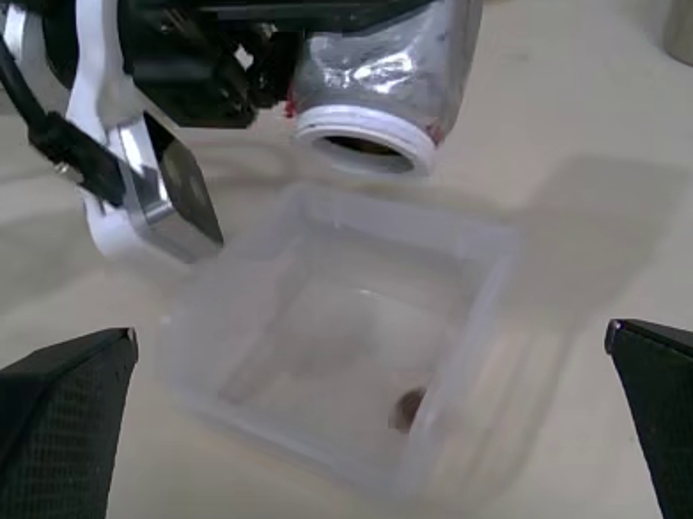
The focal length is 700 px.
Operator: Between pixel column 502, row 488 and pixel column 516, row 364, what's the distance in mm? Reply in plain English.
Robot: The Euclidean distance from pixel column 502, row 488 to pixel column 516, row 364 measures 58 millimetres.
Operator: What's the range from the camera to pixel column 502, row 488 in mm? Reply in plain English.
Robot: Relative to the camera, pixel column 502, row 488 sits at a depth of 236 millimetres.
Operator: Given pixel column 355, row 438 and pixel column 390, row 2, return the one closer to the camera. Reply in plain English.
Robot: Of pixel column 355, row 438 and pixel column 390, row 2, the shallower in depth is pixel column 390, row 2.
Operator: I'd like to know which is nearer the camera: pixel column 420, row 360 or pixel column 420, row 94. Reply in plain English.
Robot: In the depth comparison of pixel column 420, row 360 and pixel column 420, row 94, the closer one is pixel column 420, row 94.
